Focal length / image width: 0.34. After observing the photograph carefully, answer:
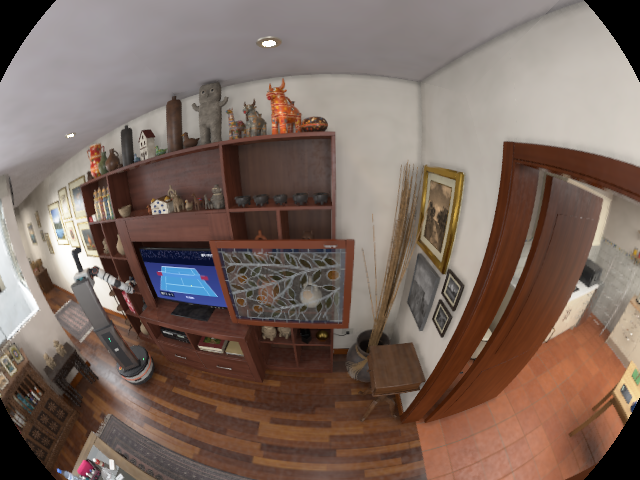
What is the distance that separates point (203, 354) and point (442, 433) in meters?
2.399

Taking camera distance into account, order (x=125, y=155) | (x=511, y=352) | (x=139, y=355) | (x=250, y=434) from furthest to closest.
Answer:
(x=139, y=355)
(x=250, y=434)
(x=125, y=155)
(x=511, y=352)

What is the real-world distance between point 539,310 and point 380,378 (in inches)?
43.46

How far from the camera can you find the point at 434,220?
120.7 centimetres

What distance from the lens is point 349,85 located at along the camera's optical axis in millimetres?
1199

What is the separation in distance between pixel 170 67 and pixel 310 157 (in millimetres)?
1083

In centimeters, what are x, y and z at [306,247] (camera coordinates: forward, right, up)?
(134.0, -8.4, -4.7)

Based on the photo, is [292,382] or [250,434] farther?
[292,382]

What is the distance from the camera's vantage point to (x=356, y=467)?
1003 millimetres

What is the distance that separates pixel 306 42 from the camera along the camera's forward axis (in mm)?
717

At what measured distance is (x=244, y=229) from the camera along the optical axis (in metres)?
1.583

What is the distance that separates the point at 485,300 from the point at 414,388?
867 millimetres

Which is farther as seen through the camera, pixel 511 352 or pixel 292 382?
pixel 292 382

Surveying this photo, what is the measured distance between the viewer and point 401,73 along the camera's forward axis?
1.046 meters

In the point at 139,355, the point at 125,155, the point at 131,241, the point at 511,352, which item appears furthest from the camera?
the point at 139,355

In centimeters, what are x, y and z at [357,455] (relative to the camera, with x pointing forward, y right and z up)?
(111.0, 30.8, -176.8)

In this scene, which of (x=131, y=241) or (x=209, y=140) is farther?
(x=131, y=241)

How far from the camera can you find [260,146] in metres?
1.380

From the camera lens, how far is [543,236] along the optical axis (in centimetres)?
55.6

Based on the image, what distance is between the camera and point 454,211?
94.4cm

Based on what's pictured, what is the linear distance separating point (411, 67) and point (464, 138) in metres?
0.573

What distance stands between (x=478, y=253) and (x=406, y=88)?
1204 mm

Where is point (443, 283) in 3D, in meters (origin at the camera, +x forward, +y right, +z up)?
(1.111, 0.731, -0.257)
